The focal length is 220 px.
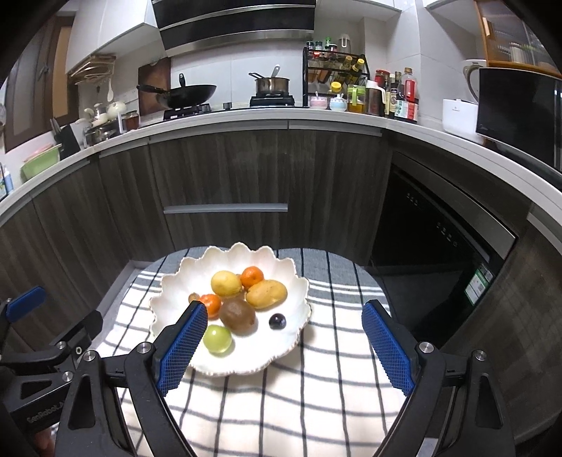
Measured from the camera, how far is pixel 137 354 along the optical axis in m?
0.062

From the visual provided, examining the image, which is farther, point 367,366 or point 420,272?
point 420,272

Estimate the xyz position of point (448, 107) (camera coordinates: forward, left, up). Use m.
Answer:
(0.552, -0.653, 0.536)

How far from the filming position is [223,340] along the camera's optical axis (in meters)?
0.305

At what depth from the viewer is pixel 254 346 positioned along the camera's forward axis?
1.094ft

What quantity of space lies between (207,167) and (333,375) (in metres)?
0.822

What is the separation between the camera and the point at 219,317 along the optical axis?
0.380m

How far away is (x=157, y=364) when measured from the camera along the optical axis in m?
0.062

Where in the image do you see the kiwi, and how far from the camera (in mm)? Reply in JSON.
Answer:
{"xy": [238, 315], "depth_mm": 336}

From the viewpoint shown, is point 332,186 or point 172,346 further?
point 332,186

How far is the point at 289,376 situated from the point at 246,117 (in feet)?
2.524

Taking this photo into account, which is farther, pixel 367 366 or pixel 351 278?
pixel 351 278

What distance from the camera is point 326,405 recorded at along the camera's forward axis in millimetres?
251

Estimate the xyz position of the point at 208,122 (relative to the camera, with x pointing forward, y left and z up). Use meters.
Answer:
(0.678, 0.281, 0.442)

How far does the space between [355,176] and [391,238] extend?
28.4cm

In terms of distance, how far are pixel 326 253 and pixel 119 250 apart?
1.180m

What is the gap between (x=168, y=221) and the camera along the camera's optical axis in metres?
0.947

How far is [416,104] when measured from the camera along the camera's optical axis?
61.9cm
